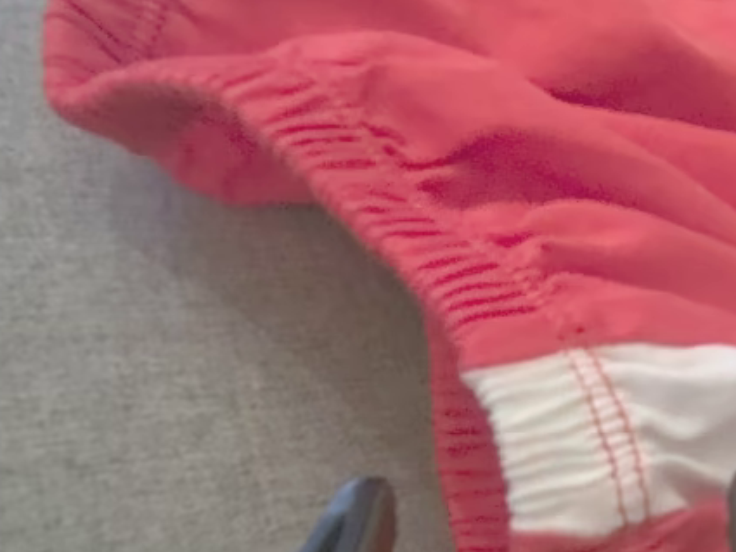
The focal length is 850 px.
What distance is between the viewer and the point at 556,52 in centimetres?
16.5

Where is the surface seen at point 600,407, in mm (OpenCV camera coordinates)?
(28, 16, 101)

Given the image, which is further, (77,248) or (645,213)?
(77,248)

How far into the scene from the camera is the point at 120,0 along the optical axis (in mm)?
154

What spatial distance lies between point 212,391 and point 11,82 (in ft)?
0.237

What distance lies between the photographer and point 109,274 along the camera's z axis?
0.144 meters

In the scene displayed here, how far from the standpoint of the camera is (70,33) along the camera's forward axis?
0.150m

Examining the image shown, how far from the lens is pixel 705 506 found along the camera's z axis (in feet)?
0.337

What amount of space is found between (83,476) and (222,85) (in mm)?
56

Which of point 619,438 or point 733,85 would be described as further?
point 733,85

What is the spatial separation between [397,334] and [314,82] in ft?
0.143

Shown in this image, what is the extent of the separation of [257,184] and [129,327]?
3.2cm

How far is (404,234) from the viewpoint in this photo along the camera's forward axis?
0.115m

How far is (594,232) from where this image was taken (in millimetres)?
121

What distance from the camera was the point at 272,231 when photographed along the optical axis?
15.9 cm

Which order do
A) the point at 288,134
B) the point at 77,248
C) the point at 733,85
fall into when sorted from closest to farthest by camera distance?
1. the point at 288,134
2. the point at 77,248
3. the point at 733,85

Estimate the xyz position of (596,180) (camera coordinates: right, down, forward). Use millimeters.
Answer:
(36, -15, 134)

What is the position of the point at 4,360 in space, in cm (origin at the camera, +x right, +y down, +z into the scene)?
(-4.9, 1.2, 12.9)

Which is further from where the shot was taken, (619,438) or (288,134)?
(288,134)

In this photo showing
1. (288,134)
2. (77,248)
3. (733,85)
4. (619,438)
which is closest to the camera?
(619,438)

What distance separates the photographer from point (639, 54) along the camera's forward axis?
167 mm

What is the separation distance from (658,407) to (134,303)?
82 mm
